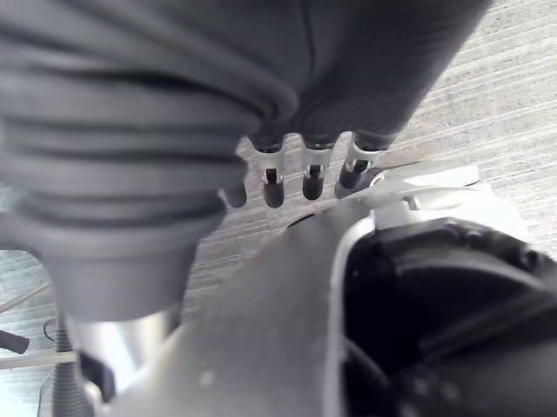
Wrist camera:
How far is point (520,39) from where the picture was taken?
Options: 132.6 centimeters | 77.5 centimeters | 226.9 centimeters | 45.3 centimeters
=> 45.3 centimeters
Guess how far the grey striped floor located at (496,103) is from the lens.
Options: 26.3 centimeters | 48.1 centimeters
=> 48.1 centimeters
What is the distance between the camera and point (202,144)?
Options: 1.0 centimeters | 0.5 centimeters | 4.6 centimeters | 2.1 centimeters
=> 4.6 centimeters
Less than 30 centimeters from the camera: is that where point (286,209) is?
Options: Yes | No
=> No
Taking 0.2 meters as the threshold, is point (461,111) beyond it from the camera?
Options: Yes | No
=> Yes
